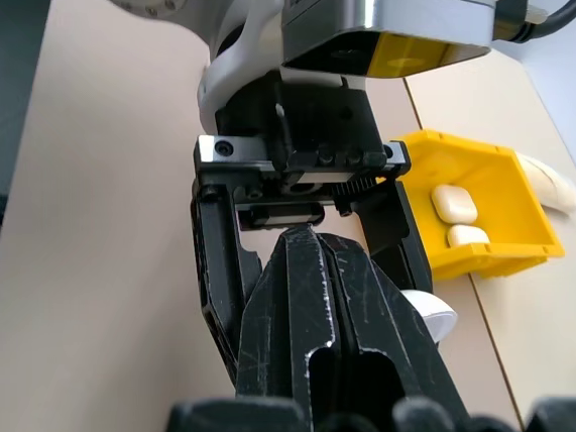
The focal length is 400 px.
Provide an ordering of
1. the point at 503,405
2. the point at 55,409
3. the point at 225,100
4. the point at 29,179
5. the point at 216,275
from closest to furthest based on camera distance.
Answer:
the point at 216,275 → the point at 225,100 → the point at 55,409 → the point at 29,179 → the point at 503,405

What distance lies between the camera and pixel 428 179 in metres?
0.396

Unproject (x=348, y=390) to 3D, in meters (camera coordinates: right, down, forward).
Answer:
(0.009, 0.027, 0.062)

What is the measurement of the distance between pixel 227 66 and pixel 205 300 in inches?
3.13

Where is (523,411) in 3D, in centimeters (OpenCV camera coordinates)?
(20.0, 16.6, 33.7)

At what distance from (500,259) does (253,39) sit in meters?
0.295

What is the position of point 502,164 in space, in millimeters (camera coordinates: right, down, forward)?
(213, -52, 395)

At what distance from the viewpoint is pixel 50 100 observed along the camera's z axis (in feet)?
0.853

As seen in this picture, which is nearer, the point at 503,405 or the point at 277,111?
the point at 277,111

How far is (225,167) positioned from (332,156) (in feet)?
0.112

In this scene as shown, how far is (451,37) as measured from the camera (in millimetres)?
81

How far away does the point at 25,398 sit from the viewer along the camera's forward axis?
184mm

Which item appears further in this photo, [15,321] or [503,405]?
[503,405]

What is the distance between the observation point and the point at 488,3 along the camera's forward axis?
0.280ft

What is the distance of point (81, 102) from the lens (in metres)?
0.270

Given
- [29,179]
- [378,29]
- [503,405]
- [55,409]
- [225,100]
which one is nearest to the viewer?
[378,29]

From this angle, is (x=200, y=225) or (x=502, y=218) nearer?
(x=200, y=225)

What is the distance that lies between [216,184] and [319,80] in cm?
5.0

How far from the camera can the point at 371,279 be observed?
0.070 meters

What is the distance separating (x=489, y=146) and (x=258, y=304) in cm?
38.4

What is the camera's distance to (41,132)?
24.7cm

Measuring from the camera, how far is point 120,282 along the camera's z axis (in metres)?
0.228

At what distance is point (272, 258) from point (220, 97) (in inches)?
3.56
